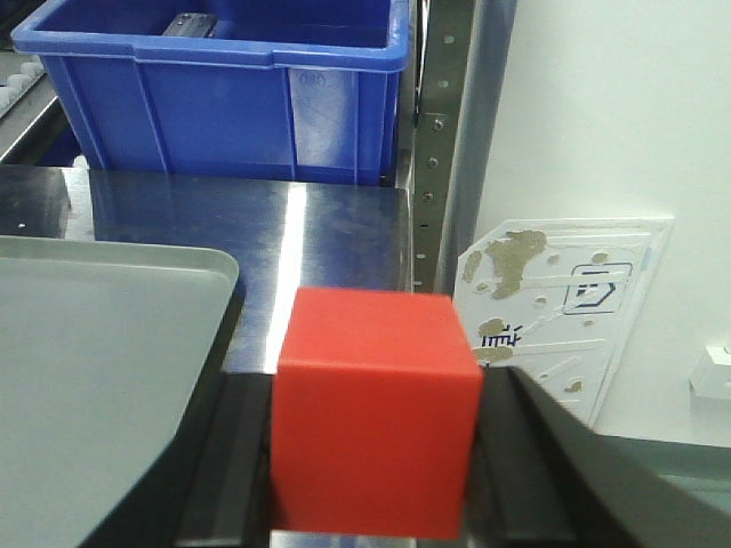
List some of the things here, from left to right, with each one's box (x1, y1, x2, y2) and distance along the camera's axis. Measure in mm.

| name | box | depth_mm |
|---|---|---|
| gray tray | [0, 236, 239, 548] | 390 |
| blue plastic bin | [13, 0, 409, 185] | 524 |

